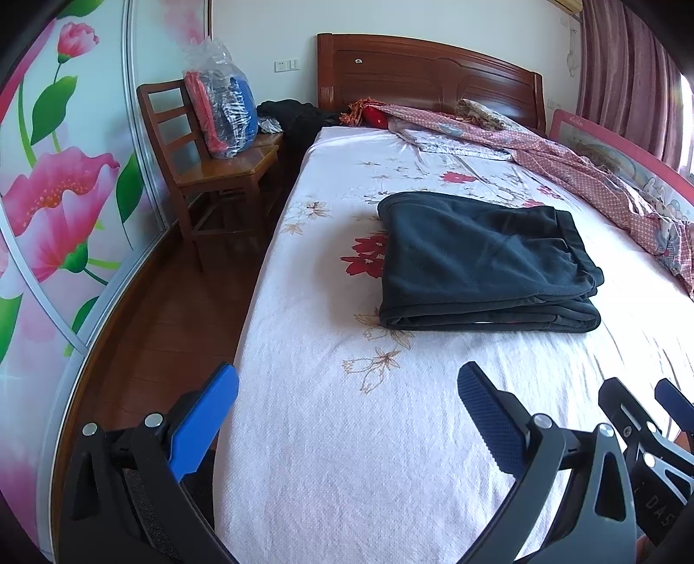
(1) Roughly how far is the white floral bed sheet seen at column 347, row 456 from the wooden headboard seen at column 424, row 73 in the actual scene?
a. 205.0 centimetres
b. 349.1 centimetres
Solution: a.
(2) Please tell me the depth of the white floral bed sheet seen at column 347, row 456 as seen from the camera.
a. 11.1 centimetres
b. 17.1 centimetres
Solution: b.
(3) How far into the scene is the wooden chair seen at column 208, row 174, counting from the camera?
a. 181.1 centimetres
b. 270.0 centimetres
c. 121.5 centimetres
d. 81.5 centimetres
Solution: d.
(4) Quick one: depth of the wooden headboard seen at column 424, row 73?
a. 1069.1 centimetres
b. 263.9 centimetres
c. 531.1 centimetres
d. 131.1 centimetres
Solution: d.
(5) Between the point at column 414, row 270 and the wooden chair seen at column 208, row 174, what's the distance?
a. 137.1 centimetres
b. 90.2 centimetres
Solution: b.
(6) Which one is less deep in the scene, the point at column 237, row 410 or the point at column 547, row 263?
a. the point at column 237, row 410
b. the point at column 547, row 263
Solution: a.
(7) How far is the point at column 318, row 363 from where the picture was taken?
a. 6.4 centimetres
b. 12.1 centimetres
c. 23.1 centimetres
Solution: c.
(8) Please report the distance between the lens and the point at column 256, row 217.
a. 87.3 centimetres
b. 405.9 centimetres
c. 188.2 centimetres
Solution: a.
